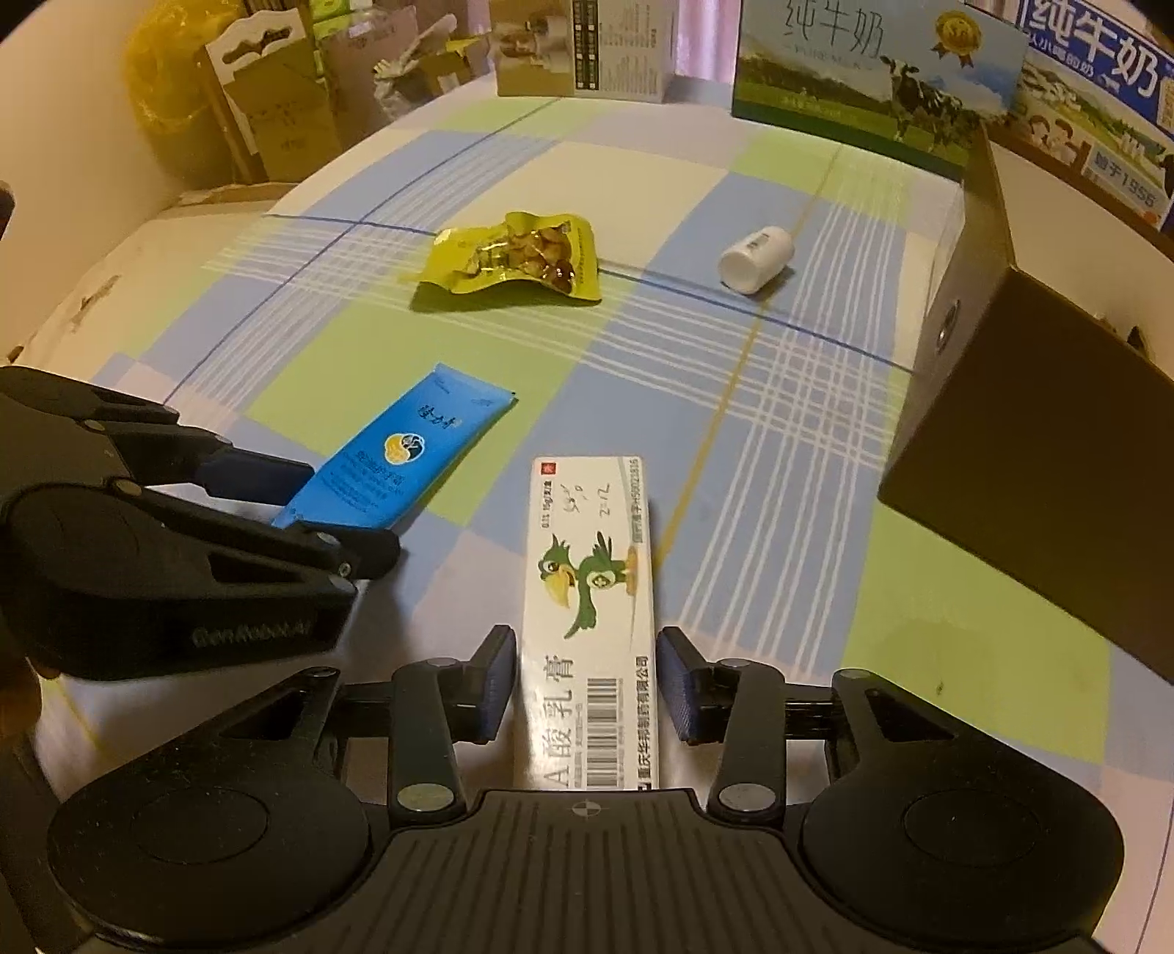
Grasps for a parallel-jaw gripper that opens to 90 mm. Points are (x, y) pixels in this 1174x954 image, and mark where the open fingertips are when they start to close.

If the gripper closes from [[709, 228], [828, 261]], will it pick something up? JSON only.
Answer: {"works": false, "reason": "slips"}

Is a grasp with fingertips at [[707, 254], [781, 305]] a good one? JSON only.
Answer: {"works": true}

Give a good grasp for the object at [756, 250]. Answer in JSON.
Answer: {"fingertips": [[712, 291], [805, 255]]}

